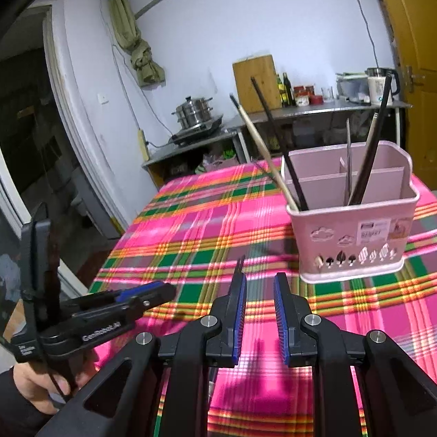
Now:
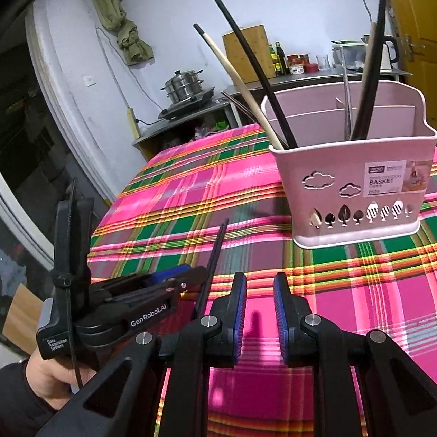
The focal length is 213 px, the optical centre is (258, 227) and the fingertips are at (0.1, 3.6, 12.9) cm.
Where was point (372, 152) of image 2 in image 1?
[365, 214]
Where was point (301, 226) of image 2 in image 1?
[307, 266]
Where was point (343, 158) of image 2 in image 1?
[341, 218]
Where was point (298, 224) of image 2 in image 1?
[304, 264]
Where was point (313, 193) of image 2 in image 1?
[317, 242]
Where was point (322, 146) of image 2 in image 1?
[326, 211]
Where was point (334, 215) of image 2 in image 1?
[333, 258]
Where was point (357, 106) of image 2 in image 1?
[357, 173]
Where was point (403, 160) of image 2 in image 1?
[389, 218]
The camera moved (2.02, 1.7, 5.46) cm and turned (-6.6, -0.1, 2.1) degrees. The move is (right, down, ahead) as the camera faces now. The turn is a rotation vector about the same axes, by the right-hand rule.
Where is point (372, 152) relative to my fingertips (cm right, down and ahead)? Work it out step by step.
Match in image 1: (365, 214)
Lens distortion: too large to triangulate
Depth by eye ≈ 13.4 cm
Right of the camera ≈ 8.5 cm
Down from the camera ≈ -5.5 cm
From the fingertips = (right, down, depth) - fingertips = (8.5, -5.5, 13.4) - (0.1, 3.6, 12.9) = (8.4, -9.1, 0.5) cm
Between the fingers? no
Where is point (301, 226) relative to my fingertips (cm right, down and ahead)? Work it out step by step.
Match in image 1: (307, 266)
Lens distortion: too large to triangulate
Depth by eye ≈ 20.6 cm
Right of the camera = (x - centre x) × depth / focal length = (301 - 258) × 20.6 / 213 = 4.2 cm
Down from the camera = (y - centre y) × depth / focal length = (226 - 227) × 20.6 / 213 = -0.1 cm
From the fingertips = (right, down, depth) - fingertips = (4.2, -0.1, 20.6) - (0.1, 3.6, 12.9) = (4.1, -3.7, 7.7) cm
Between the fingers? no
